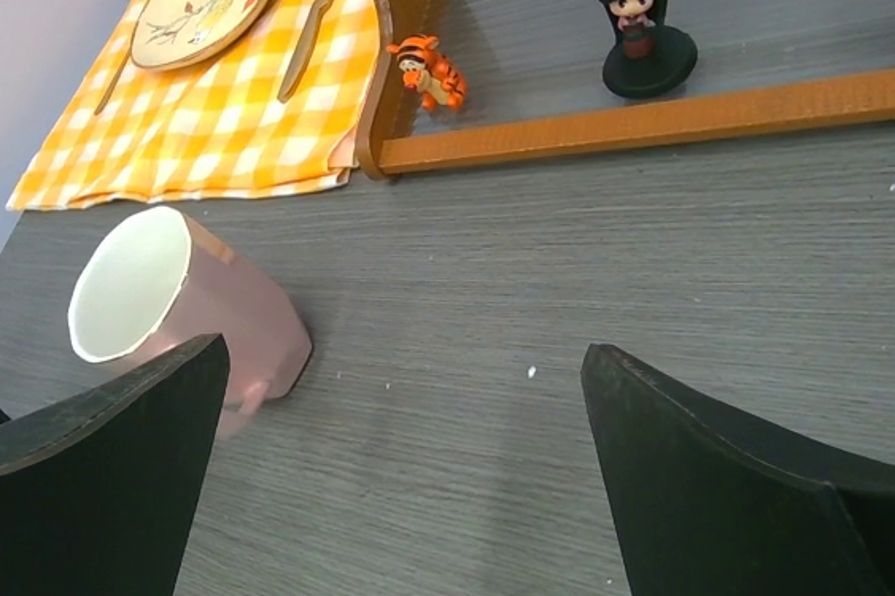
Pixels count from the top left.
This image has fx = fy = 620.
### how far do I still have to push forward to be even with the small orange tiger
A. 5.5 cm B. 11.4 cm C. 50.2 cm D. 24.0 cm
D

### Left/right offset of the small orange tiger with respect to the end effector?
1.3 cm right

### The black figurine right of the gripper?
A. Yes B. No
A

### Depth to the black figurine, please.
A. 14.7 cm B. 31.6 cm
B

